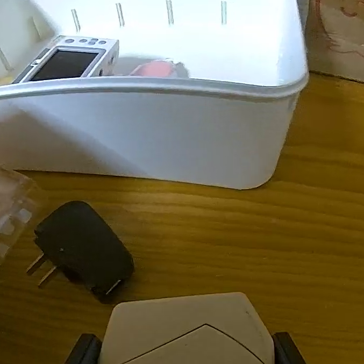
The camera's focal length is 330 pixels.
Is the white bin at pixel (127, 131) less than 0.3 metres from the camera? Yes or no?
Yes
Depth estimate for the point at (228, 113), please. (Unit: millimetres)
Around 150 millimetres
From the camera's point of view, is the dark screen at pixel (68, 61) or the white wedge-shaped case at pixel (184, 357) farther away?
The dark screen
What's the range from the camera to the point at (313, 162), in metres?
Around 0.219 metres
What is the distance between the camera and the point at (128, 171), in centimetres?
Around 21.1 centimetres
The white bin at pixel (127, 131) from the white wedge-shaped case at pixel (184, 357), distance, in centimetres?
Around 12.2 centimetres
